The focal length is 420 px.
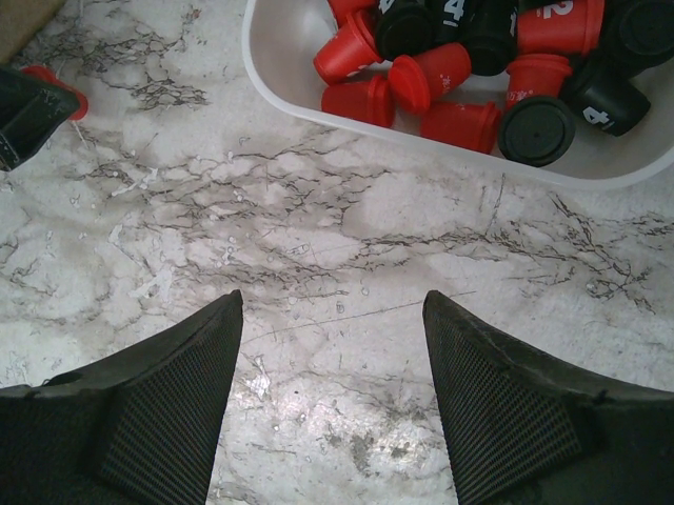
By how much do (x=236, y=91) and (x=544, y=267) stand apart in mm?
254

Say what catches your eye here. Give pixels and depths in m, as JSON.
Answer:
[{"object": "storage basket", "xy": [276, 75], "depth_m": 0.262}]

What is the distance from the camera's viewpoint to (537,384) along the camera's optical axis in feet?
0.23

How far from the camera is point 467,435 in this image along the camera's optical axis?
10.0cm

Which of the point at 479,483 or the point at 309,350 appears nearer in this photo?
the point at 479,483

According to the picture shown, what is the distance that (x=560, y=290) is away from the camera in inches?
10.54

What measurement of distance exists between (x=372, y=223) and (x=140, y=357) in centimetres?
21.9

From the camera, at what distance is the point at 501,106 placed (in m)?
0.27

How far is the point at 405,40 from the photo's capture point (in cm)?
24.5

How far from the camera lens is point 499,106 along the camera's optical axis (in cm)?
26.6

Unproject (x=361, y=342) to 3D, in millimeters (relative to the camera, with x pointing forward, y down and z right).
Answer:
(297, 63, 16)

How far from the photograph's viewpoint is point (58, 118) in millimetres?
299

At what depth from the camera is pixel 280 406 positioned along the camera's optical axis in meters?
0.31

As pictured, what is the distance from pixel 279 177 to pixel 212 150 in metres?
0.06

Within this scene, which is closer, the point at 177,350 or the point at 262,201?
the point at 177,350

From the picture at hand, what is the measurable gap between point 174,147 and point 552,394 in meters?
0.33

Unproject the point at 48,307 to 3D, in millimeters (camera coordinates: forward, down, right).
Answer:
(355, 46, -252)

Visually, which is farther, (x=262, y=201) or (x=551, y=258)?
(x=262, y=201)
